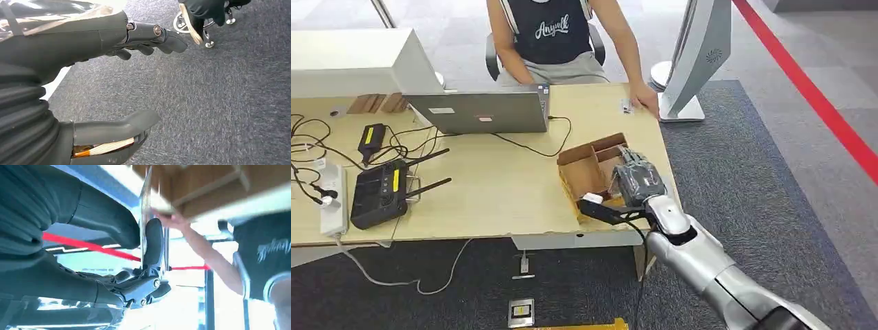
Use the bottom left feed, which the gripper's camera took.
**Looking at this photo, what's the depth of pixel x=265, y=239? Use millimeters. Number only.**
692

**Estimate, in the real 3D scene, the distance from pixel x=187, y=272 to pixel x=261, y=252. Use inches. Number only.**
125

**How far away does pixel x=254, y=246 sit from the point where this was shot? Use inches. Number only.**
28

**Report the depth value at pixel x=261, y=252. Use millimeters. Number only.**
689

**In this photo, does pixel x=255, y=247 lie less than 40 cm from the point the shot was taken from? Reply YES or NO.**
NO

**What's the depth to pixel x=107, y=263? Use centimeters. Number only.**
386

